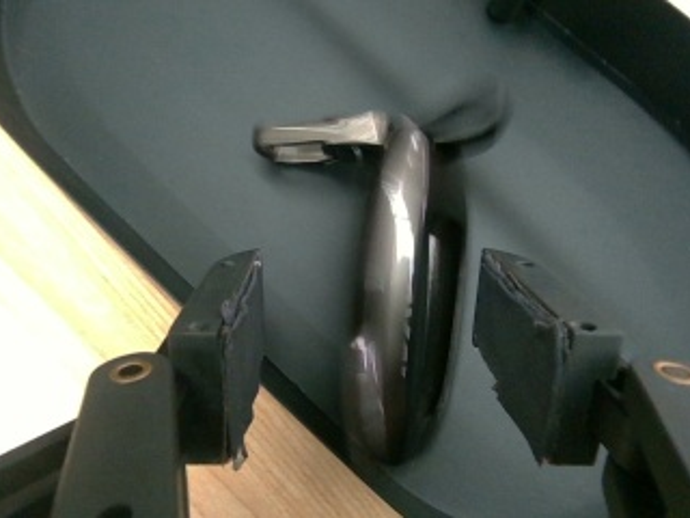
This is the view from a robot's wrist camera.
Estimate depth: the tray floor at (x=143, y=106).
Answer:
156 mm
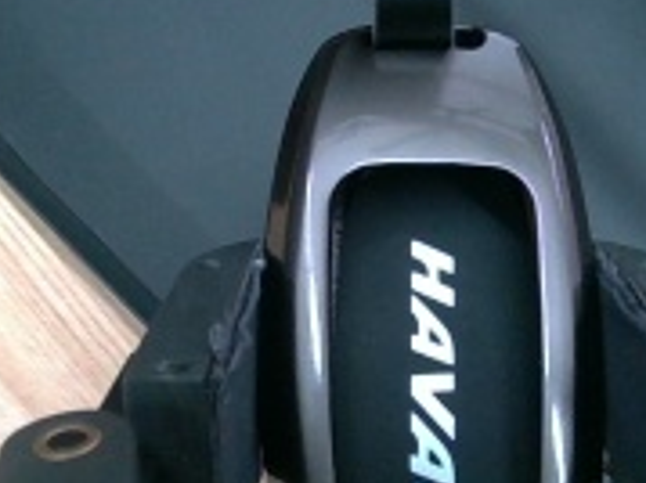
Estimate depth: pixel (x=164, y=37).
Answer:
179 mm
